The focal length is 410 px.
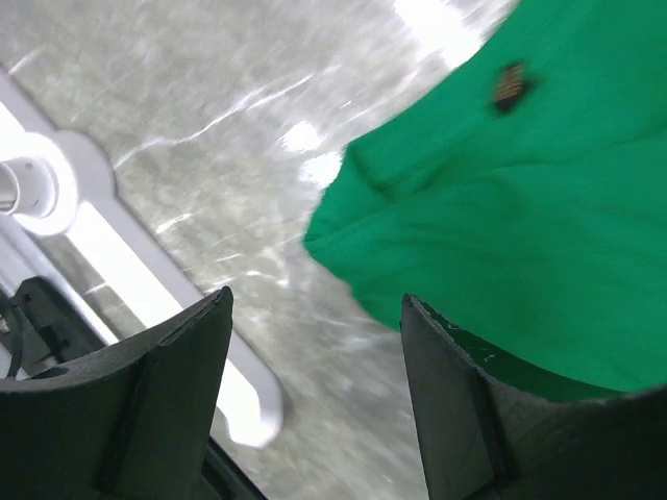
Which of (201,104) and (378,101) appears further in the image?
(201,104)

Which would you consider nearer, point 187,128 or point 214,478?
point 187,128

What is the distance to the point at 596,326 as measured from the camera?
0.169m

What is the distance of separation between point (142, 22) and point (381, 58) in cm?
12.7

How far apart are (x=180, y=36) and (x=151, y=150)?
0.061 metres

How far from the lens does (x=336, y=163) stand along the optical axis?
19.2cm

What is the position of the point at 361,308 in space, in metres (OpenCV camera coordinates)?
(0.015, 0.028, 0.206)

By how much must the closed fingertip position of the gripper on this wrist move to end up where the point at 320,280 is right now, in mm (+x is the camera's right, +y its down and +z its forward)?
(0, -3, 60)

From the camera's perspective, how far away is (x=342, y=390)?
0.725 feet

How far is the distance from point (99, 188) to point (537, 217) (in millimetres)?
224

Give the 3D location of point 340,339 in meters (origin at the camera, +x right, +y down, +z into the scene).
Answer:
(0.004, 0.045, 0.214)

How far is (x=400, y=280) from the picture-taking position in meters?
0.193

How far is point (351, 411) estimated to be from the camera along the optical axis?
222mm

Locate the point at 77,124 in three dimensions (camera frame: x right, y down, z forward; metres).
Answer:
(-0.148, -0.074, 0.234)

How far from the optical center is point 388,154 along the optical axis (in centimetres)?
18.2

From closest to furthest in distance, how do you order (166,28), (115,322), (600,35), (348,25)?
1. (600,35)
2. (348,25)
3. (166,28)
4. (115,322)

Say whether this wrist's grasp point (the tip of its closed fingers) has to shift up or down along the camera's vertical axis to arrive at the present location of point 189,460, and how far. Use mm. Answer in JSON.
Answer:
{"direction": "down", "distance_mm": 37}

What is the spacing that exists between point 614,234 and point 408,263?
0.273 ft

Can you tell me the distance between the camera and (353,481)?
23.4 centimetres

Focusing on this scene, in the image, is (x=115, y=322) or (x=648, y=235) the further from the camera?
(x=115, y=322)

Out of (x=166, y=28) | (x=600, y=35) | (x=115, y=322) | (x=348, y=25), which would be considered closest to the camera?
(x=600, y=35)

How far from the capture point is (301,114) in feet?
0.628

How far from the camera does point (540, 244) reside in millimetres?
170

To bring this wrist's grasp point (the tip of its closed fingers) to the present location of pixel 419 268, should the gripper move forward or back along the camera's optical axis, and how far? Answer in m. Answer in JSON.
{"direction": "forward", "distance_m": 0.039}

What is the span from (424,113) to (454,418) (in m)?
0.130

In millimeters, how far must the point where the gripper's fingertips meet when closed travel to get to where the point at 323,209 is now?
62

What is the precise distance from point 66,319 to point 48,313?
1.4 cm
